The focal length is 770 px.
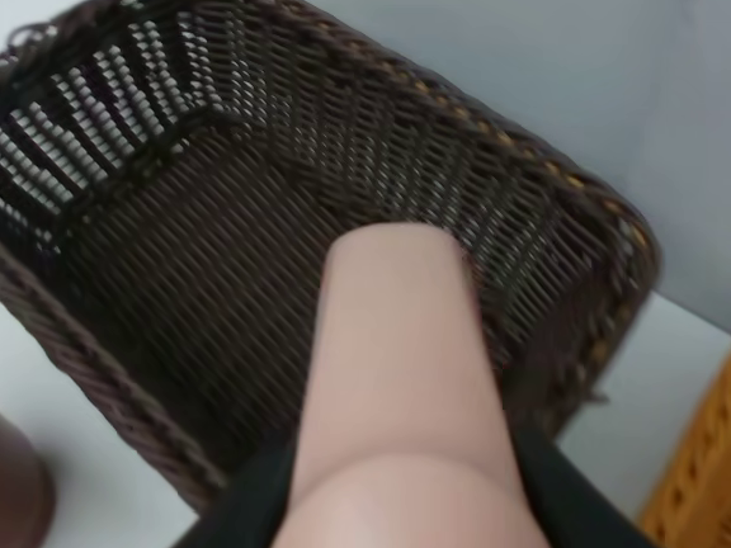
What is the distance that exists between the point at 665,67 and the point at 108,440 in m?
0.315

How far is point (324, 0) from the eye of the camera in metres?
0.456

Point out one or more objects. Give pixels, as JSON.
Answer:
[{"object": "pink bottle", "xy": [401, 383]}]

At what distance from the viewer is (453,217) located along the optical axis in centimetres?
41.9

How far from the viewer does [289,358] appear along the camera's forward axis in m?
0.409

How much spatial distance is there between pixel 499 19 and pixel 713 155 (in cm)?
12.0

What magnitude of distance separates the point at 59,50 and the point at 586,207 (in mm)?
288

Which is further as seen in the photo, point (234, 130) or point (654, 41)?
point (234, 130)

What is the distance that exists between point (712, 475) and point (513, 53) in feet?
0.713

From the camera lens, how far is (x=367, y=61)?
390 mm

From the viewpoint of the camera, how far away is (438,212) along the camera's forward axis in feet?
1.395

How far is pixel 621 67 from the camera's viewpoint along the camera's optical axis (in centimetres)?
35.5

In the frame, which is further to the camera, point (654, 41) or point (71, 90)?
point (71, 90)

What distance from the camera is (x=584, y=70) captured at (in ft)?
1.211

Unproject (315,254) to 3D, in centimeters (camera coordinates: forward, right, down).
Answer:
(44.3, -2.9, -1.1)

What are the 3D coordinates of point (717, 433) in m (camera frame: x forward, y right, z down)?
(0.331, 0.151, 0.068)

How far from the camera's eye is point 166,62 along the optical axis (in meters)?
0.471

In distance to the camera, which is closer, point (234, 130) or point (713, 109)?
point (713, 109)
